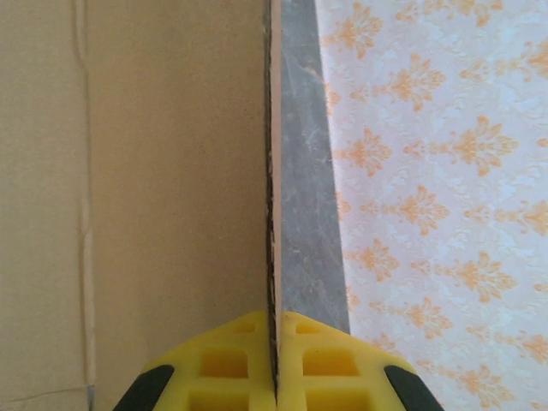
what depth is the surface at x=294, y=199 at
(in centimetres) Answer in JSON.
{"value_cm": 37.0}
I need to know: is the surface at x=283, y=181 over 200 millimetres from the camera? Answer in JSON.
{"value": true}
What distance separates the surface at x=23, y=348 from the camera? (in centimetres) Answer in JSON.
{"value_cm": 19.4}
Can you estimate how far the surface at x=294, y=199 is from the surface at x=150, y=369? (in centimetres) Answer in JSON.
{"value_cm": 31.3}
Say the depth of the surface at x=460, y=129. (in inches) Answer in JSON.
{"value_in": 13.5}
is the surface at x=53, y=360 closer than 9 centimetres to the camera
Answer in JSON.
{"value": false}
